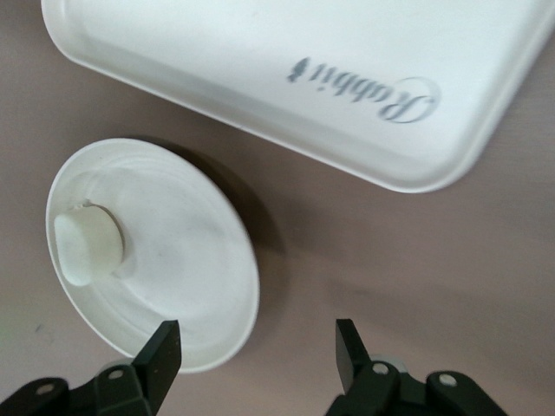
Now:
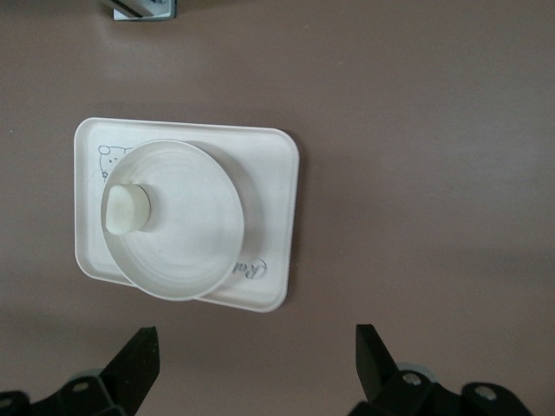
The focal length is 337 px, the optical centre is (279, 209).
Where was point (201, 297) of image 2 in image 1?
[272, 140]
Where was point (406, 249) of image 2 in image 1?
out of view
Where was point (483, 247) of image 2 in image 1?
out of view
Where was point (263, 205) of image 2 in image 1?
out of view
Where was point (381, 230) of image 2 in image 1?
out of view
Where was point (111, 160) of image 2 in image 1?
out of view
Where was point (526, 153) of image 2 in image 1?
out of view
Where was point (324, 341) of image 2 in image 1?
[496, 278]
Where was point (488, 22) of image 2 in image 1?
out of view
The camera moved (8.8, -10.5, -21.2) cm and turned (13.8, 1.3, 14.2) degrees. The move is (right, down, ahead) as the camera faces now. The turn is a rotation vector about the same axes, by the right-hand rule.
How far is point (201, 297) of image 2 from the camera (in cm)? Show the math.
Match in image 1: (272, 140)
Lens distortion: small
With the camera's turn undone = (272, 140) rotated by (-13.8, -1.3, -14.2) degrees = (258, 226)
Disparity in y = 226 - 297 = -71 px
Pixels from centre = 226 - 209 = 17 px
Depth = (focal length × move down - pixels from centre × move ahead) / disparity = (337 × (-10.5) - 17 × (-21.2)) / (-71) = (-3538.5 - (-360.4)) / (-71) = -3178.1 / (-71) = 44.8 cm
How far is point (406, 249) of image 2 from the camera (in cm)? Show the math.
Match in image 1: out of view, so can't triangulate
Depth by eye ≈ 37.0 cm
